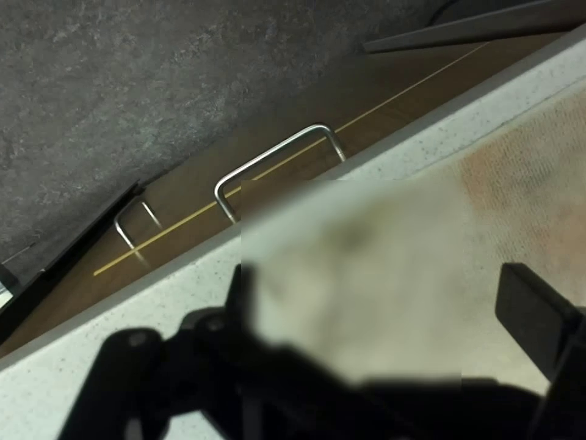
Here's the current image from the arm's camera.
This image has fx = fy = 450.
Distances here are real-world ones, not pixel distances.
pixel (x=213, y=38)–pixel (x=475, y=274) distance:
94.2 centimeters.
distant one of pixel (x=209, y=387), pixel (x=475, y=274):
Pixel (x=475, y=274).
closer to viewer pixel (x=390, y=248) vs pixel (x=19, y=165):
Pixel (x=390, y=248).
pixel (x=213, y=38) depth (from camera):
104.1 centimeters.
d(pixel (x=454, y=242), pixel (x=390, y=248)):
3.8 centimeters.
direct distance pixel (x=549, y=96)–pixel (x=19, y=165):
119.4 centimeters.
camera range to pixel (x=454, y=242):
26.3 centimeters.
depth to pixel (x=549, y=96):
24.1 centimeters.
